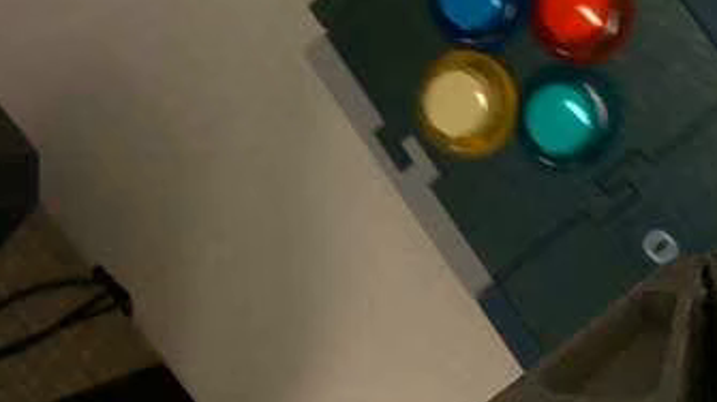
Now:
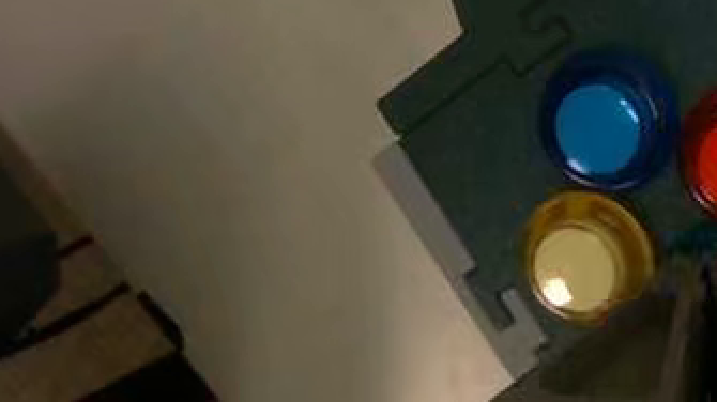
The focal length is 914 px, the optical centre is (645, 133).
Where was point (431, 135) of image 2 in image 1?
[349, 26]
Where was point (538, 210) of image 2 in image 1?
[429, 69]
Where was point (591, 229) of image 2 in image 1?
[467, 76]
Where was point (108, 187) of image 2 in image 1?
[73, 173]
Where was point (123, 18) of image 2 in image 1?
[97, 25]
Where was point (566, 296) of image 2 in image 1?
[449, 124]
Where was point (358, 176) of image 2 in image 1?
[294, 138]
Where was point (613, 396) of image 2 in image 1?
on the gripper
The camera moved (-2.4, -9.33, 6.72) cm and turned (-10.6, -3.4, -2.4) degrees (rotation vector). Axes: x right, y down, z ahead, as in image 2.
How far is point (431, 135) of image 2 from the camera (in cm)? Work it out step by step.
Match in image 1: (349, 26)
Lens distortion: small
Without the rotation = (349, 26) rotated by (10.6, 3.4, 2.4) degrees = (406, -159)
Parallax in y = -159 - 135 = -294 px
Pixels from centre = -159 - 133 = -292 px
Depth = (focal length × move down - pixels from centre × move ahead) / parallax = (914 × (-9.33) - (-292) × 6.72) / (-294) = (-8527.62 - (-1962.24)) / (-294) = -6565.38 / (-294) = 22.3 cm
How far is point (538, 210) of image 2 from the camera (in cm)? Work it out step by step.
Match in image 1: (429, 69)
Lens distortion: small
Without the rotation = (429, 69) rotated by (10.6, 3.4, 2.4) degrees = (486, -111)
Parallax in y = -111 - 210 = -321 px
Pixels from centre = -111 - 133 = -244 px
Depth = (focal length × move down - pixels from centre × move ahead) / parallax = (914 × (-9.33) - (-244) × 6.72) / (-321) = (-8527.62 - (-1639.68)) / (-321) = -6887.94 / (-321) = 21.5 cm
